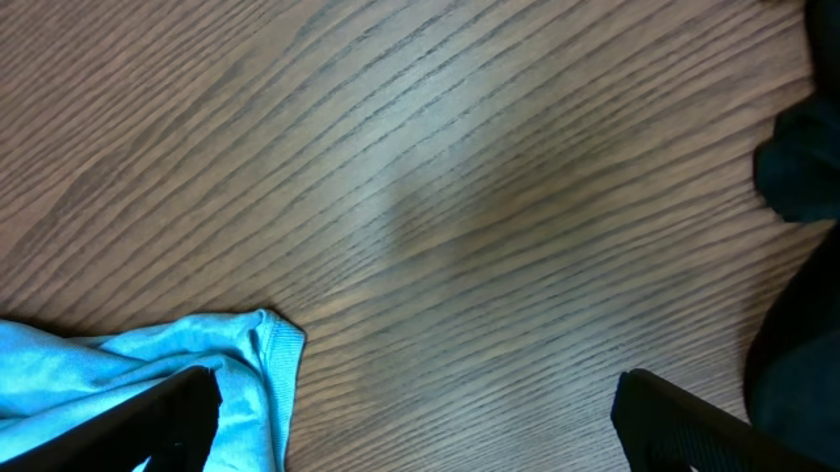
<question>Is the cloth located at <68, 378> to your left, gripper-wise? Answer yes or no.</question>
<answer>yes</answer>
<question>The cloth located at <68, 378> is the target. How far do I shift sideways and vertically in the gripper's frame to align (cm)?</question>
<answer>Move 18.4 centimetres left and 9.1 centimetres down.</answer>
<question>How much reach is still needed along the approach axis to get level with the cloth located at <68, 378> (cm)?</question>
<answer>9.8 centimetres or so.</answer>
